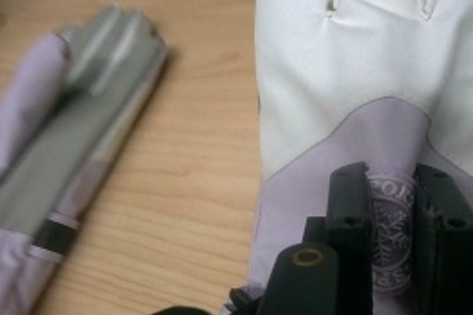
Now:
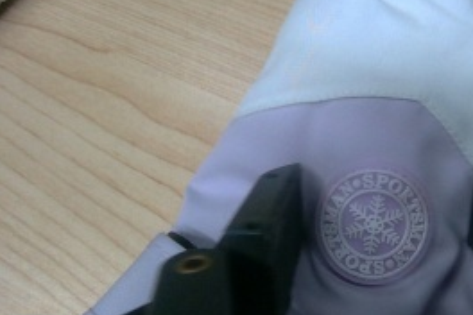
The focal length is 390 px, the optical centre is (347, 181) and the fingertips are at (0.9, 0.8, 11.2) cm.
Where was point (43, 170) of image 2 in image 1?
[174, 260]
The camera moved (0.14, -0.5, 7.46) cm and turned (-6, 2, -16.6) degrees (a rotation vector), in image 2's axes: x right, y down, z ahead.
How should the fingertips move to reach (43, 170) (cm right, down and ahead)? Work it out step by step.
In image 1: (174, 260)
Lens distortion: small
Without the rotation = (174, 260) rotated by (6, -2, 16.6) degrees = (150, 165)
Shift in x = 150 - 43 = 107 px
Pixels from centre = 150 - 347 = -197 px
Depth = (focal length * move right - pixels from centre * move ahead) / shift = (390 * 0.14 - (-197) * 7.46) / 107 = (54.6 - (-1469.62)) / 107 = 1524.22 / 107 = 14.2 cm
Right of the camera = (x - centre x) * depth / focal length = (43 - 347) * 14.2 / 390 = -11.1 cm
Down from the camera = (y - centre y) * depth / focal length = (170 - 181) * 14.2 / 390 = -0.4 cm
From the fingertips = (right, down, depth) - fingertips = (-11.1, -0.4, 14.2) - (0.9, 0.8, 11.2) = (-12.0, -1.2, 3.0) cm
Between the fingers? no
